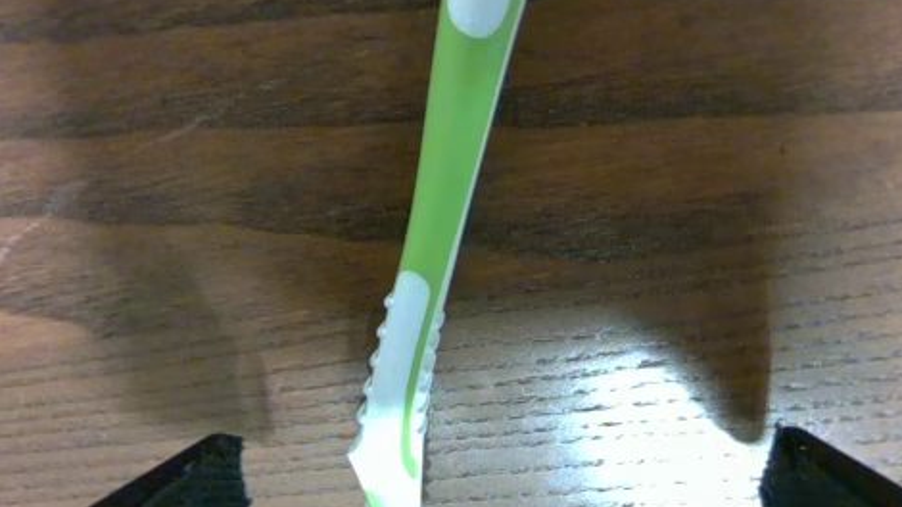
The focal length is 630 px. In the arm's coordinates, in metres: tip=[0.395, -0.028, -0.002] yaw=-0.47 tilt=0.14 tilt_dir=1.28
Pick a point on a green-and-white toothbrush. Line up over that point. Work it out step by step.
Green-and-white toothbrush: at (396, 450)
Spot straight below the gripper: (488, 434)
Error right in the image ≈ -0.013 m
Error up in the image ≈ 0.004 m
Image right, in the arm's axes = (cos(yaw), sin(yaw)) = (cos(-0.47), sin(-0.47)) = (0.892, -0.453)
Image up, in the arm's axes = (-sin(yaw), cos(yaw)) = (0.453, 0.892)
Move = error right × image right + error up × image up = -0.013 × (0.892, -0.453) + 0.004 × (0.453, 0.892) = (-0.010, 0.009) m
Goal = tip + move = (0.395, -0.028) + (-0.010, 0.009) = (0.385, -0.019) m
Distance to move = √((-0.010)² + 0.009²) = 0.013 m
Lined up before moving (within 0.02 m)? 0.013 < 0.02, so yes
